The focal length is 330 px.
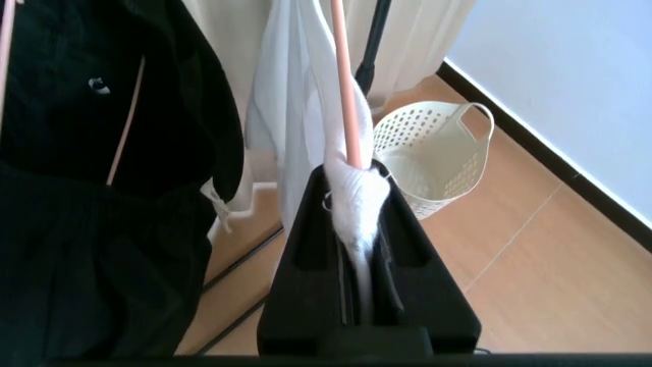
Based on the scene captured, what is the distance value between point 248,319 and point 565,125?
4.524 ft

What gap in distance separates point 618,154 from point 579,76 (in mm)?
316

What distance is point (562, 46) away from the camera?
1118mm

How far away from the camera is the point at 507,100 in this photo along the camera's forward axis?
1408mm

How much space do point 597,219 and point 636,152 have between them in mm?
329

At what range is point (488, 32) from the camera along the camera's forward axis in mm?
1305

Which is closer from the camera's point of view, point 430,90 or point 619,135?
point 619,135

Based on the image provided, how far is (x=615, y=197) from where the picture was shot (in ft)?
4.106

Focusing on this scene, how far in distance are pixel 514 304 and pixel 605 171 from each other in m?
0.618

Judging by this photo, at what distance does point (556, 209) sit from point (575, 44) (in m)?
0.633

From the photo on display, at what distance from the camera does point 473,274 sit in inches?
47.34

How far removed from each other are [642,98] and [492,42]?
0.532m

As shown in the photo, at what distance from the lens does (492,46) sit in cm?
133.1

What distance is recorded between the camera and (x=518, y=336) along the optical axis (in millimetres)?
1109

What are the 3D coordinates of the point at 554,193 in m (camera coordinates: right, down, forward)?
(0.977, 0.044, 1.365)

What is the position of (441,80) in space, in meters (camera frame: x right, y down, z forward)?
(0.586, -0.506, 1.609)

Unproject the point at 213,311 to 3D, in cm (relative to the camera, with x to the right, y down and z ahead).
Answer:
(-36.7, 43.3, 110.1)

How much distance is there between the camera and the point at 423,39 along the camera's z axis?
3.596 feet

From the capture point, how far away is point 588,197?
1.324 m
